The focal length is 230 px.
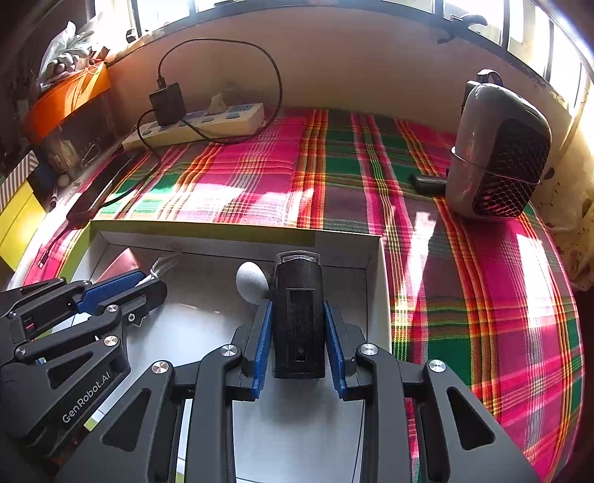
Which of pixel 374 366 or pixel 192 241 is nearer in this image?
pixel 374 366

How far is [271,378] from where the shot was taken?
11.0cm

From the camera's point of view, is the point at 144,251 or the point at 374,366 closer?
the point at 374,366

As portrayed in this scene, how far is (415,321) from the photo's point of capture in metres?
0.126

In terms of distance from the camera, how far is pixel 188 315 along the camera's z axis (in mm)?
132

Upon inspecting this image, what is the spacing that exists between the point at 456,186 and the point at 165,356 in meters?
0.260

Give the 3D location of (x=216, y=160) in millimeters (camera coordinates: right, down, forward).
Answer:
(-93, -104, 242)

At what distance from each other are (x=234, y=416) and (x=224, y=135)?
312 millimetres

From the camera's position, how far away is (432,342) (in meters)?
0.117

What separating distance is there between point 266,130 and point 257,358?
0.296 meters

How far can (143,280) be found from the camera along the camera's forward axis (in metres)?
0.131

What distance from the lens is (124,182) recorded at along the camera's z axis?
0.243m

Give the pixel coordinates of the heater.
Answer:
(498, 149)

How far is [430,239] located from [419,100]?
0.954 feet

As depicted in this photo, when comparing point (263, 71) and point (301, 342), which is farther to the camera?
point (263, 71)

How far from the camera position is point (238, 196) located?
0.647 feet

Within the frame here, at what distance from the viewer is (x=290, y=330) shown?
101 mm

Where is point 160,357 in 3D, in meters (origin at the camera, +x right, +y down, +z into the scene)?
(-0.086, 0.069, 0.115)
